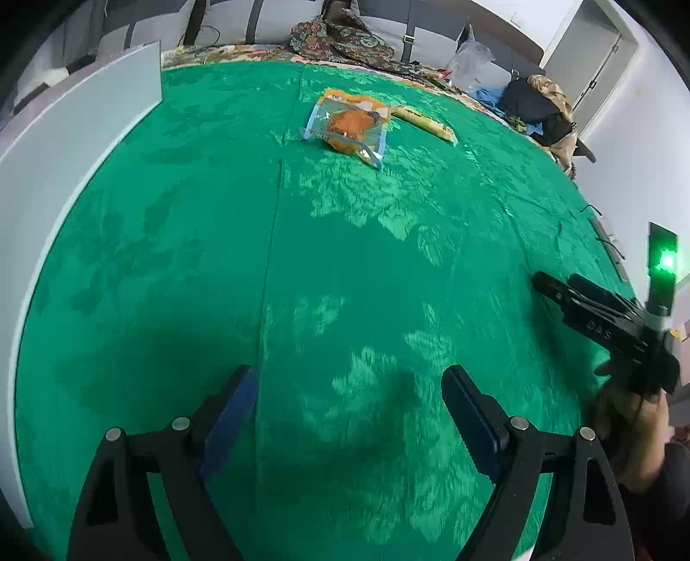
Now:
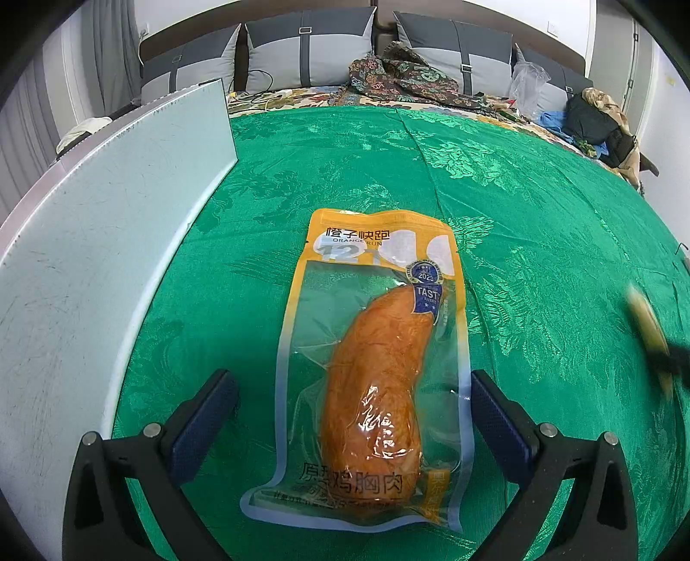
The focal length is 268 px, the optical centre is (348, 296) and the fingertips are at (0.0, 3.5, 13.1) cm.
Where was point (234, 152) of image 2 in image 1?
[161, 94]
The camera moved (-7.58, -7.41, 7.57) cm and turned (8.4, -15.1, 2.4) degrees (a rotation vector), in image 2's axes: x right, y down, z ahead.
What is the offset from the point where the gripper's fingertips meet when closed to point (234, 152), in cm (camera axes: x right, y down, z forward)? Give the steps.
Match in image 1: (161, 94)
Lens distortion: too large to triangulate
Depth by eye ≈ 23.6 cm
Right of the camera ≈ -12.2 cm
Down from the camera ≈ -15.4 cm
Offset = (right, down, depth) − fingertips = (-12.2, -15.4, 23.6) − (0.0, 3.5, 13.1) = (-12.2, -18.9, 10.5) cm
Between the fingers? no
